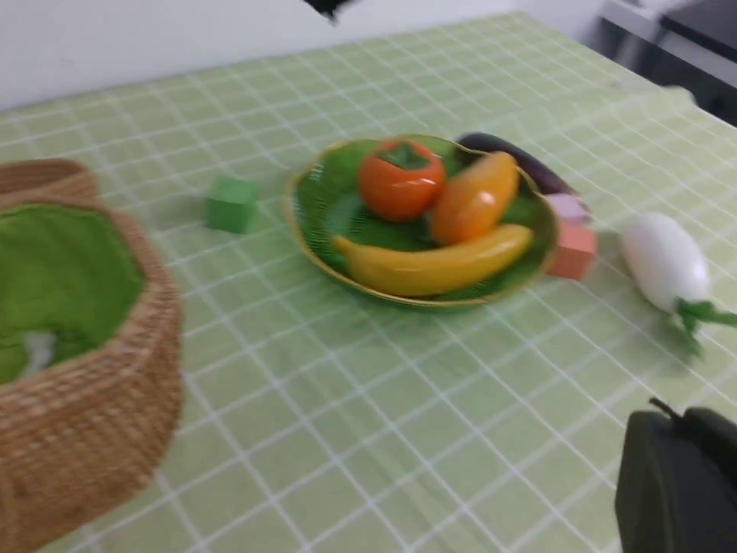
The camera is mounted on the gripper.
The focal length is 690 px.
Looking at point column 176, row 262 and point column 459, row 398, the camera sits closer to point column 459, row 398.
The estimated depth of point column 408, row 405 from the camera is 47.6 cm.
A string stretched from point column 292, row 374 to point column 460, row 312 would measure 14.6 cm.
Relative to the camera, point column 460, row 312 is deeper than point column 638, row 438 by 44.4 cm.
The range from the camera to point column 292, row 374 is 48.8 cm.
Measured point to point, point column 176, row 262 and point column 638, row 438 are 49.5 cm apart.
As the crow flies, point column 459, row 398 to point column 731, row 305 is 28.0 cm.
